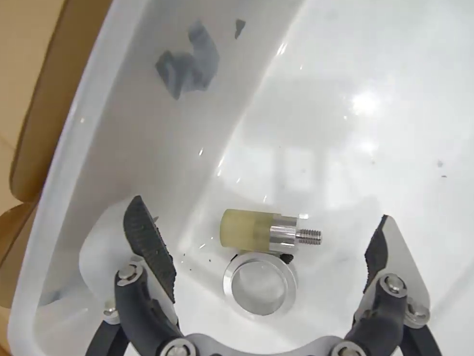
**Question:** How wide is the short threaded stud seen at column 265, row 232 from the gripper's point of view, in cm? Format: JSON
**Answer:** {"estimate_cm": 2.7}

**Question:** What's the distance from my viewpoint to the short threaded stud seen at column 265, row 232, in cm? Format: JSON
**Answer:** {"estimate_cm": 15.3}

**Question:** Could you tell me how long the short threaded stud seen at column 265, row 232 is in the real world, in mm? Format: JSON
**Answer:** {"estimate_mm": 70}

